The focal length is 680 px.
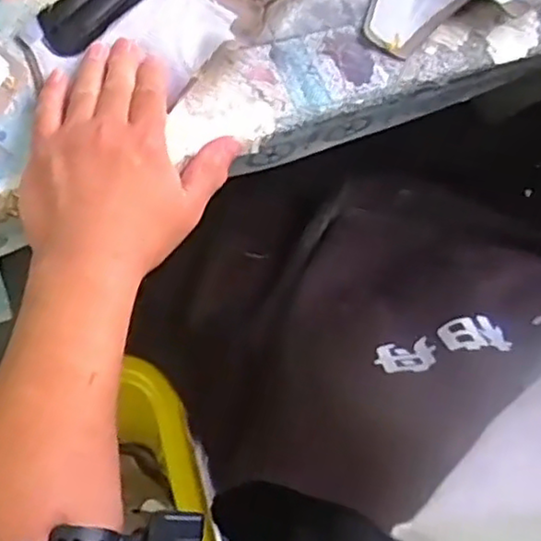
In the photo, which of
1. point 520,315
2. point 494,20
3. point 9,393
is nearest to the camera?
point 9,393

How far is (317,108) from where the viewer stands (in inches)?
18.99

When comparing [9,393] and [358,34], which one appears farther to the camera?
[358,34]

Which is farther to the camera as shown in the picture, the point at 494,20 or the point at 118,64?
the point at 494,20

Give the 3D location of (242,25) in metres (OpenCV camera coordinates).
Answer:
(-0.021, -0.184, 0.497)

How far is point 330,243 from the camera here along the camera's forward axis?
577mm

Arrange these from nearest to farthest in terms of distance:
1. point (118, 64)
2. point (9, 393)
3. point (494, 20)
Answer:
1. point (9, 393)
2. point (118, 64)
3. point (494, 20)

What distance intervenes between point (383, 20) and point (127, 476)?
73.9cm

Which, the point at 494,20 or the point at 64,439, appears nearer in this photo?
the point at 64,439

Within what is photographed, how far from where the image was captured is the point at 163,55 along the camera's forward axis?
0.478 meters

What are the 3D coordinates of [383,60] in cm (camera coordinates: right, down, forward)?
(8.4, -15.7, 49.9)

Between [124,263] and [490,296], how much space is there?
0.225 metres

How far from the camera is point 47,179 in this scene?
408 mm

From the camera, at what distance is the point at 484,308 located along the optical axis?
1.379ft

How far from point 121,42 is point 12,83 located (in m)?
0.083

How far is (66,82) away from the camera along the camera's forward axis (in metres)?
0.457

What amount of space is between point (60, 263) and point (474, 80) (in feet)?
1.089

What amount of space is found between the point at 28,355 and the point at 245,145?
0.655 feet

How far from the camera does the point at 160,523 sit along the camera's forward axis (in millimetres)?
384

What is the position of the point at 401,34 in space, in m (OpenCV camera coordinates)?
(0.098, -0.177, 0.500)

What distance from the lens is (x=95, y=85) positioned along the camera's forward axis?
450 mm

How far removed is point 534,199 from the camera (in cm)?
67.9

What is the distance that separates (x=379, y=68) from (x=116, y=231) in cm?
23.2
